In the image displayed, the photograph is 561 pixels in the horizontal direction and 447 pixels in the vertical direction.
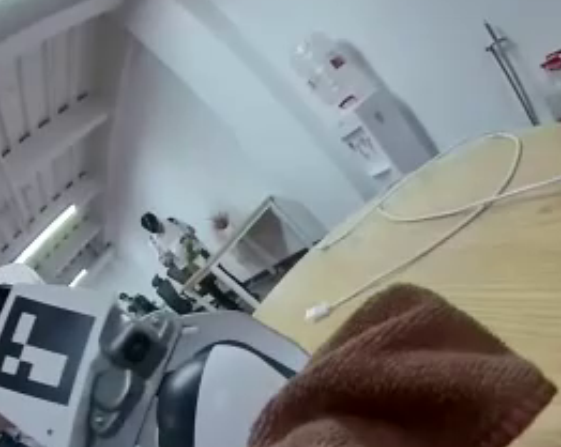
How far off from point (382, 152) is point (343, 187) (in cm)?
64.8

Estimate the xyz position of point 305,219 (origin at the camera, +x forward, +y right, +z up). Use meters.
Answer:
(3.275, 0.239, 0.046)

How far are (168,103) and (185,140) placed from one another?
40.3 centimetres

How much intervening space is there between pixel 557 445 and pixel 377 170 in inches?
87.32

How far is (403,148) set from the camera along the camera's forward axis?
209.1cm

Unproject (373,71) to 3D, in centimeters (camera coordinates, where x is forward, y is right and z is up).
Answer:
(214.0, 57.4, 102.7)

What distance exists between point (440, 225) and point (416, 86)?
6.745ft

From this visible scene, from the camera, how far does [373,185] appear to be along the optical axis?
8.066ft

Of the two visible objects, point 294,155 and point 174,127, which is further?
point 174,127

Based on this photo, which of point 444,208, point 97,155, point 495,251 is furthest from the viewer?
point 97,155

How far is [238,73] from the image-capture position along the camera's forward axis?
2496mm

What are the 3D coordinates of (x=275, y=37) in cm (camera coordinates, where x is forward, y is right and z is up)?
(217.6, -6.0, 123.3)

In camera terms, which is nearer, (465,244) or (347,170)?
(465,244)

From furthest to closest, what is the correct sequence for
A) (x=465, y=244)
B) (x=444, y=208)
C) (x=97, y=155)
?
(x=97, y=155) → (x=444, y=208) → (x=465, y=244)

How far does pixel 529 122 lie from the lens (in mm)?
1719

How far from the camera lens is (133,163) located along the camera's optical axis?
14.533 ft

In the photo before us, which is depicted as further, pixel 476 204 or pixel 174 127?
pixel 174 127

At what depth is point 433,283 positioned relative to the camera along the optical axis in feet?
0.82

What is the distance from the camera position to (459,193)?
1.151ft

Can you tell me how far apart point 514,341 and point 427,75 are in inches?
87.03

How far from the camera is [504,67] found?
164.2 centimetres

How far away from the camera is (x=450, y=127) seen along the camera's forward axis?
2.06 meters

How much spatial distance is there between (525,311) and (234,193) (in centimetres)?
359.8
